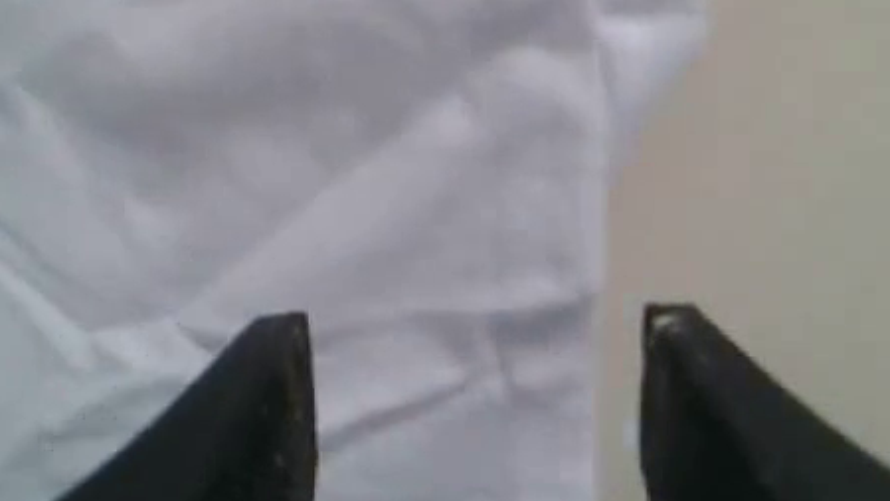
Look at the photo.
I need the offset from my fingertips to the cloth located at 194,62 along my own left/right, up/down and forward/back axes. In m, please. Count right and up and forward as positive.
[-0.067, 0.002, 0.127]
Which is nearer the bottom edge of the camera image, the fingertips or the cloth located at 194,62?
the fingertips
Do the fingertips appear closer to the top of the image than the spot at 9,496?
yes
